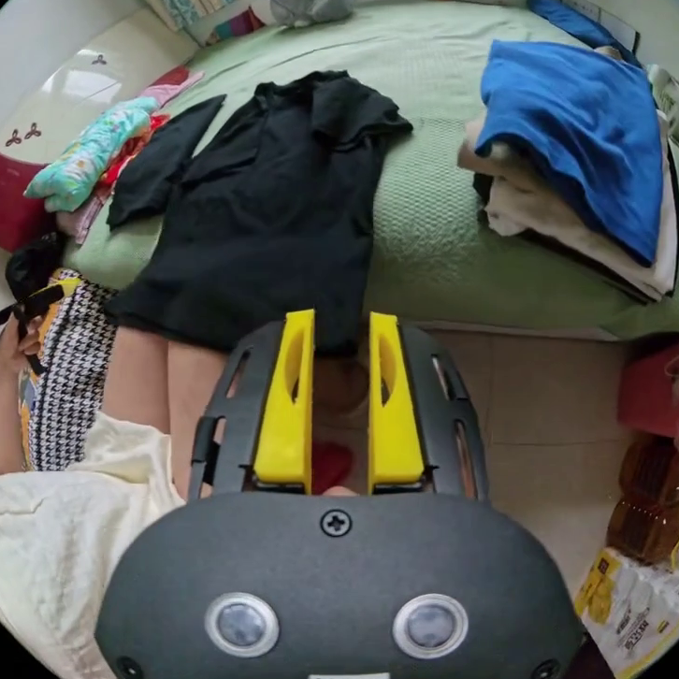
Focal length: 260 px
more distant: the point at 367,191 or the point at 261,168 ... The point at 261,168.
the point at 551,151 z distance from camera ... 12.3cm.
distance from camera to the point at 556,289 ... 24.7cm.
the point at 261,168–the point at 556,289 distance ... 48.3cm.
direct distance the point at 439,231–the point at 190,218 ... 43.6cm.
